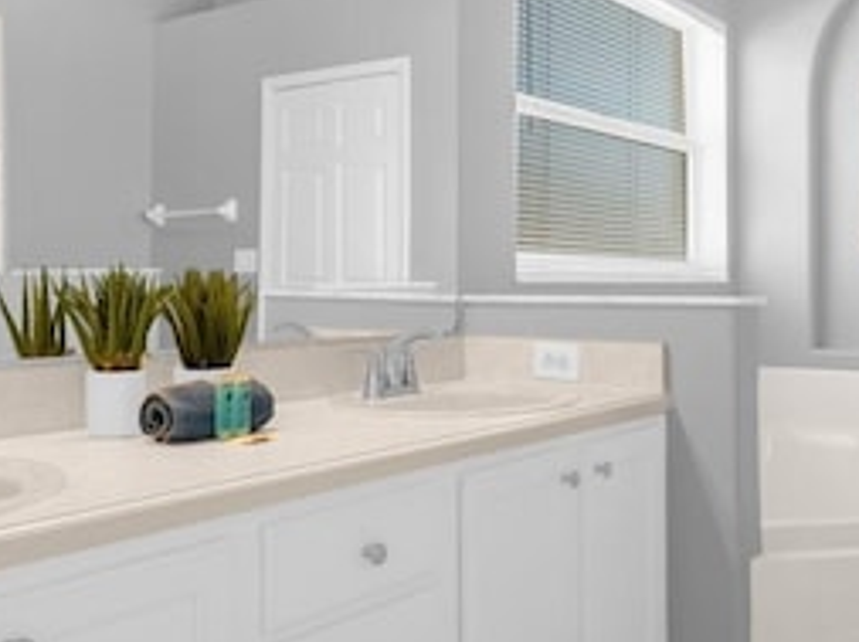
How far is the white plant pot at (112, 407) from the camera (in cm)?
161.7
